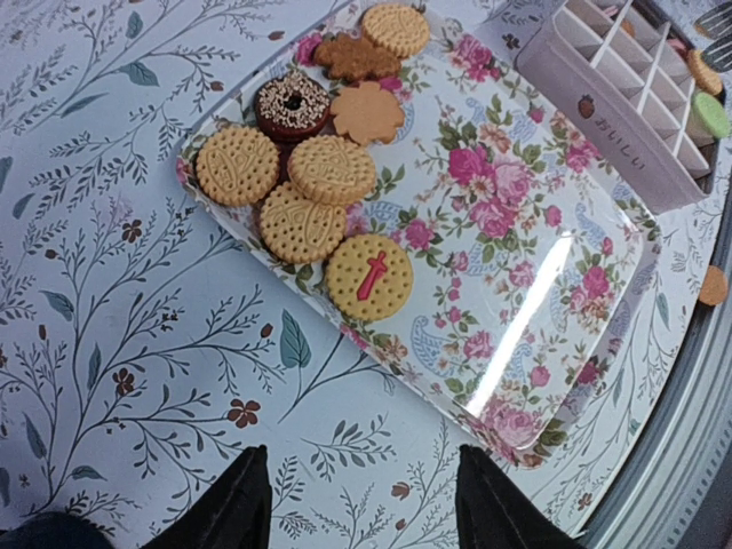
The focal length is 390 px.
**Question:** Estimate the left/right move needed to align the gripper with the floral tray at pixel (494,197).
A. 84 millimeters to the left B. 84 millimeters to the right
**Answer:** B

**Question:** Are the gripper fingertips closer than 80 millimeters to the round golden cookie at pixel (370,277)?
A. Yes B. No
**Answer:** B

**Question:** What is the projected distance from the fingertips to the floral tray along the approach direction?
A. 172 millimeters B. 297 millimeters
**Answer:** A

